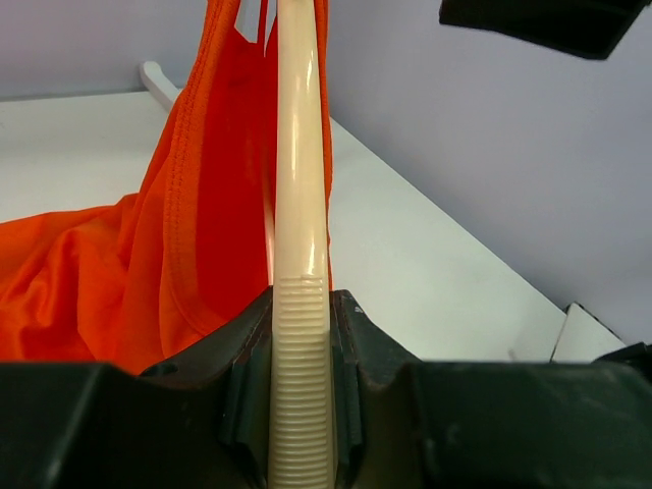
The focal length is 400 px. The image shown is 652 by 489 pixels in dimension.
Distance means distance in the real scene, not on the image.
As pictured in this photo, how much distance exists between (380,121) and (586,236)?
421mm

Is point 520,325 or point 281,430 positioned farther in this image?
point 520,325

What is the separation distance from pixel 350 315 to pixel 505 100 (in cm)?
66.1

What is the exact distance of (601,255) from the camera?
0.63m

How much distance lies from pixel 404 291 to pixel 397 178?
11.04 inches

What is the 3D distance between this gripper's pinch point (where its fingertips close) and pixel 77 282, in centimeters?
26.5

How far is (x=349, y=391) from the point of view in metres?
0.07

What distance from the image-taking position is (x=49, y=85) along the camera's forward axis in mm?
538

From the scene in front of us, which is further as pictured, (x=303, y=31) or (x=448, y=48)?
(x=448, y=48)

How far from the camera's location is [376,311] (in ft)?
1.62

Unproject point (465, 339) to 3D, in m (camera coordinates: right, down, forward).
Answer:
(0.188, 0.117, 0.521)

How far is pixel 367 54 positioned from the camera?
2.510 ft

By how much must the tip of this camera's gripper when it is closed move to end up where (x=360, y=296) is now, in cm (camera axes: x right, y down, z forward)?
(5.3, 4.1, 35.1)

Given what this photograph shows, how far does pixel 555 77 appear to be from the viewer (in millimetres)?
589

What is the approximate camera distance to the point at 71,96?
0.57 metres

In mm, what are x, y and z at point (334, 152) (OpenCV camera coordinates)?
(23, -177, 717)

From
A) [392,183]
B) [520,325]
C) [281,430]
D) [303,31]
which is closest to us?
[281,430]

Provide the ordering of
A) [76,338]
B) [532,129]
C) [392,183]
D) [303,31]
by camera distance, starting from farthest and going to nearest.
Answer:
[392,183] → [532,129] → [76,338] → [303,31]

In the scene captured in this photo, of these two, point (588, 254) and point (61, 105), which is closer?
point (61, 105)

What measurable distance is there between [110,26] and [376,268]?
49.8 cm

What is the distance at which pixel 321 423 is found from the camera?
0.290 feet

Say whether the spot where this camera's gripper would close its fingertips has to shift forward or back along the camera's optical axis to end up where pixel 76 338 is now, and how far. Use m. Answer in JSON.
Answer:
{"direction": "forward", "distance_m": 0.163}

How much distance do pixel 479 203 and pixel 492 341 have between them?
29.0cm

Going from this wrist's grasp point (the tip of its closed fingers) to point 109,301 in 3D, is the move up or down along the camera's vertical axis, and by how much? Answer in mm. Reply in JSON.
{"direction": "down", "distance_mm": 25}

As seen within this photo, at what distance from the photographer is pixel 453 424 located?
0.03 m

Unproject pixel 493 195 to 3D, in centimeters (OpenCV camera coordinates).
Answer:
(30.7, -9.9, 70.8)
